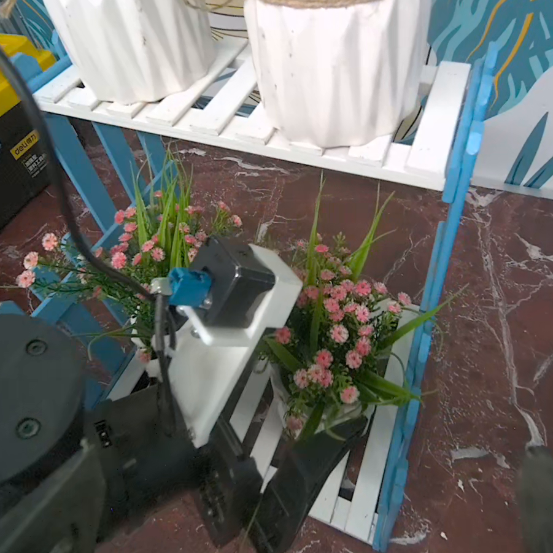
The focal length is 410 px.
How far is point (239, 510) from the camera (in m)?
0.207
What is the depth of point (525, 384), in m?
0.411
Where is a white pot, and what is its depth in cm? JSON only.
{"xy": [339, 59], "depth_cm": 18.2}
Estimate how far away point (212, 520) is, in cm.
21.6
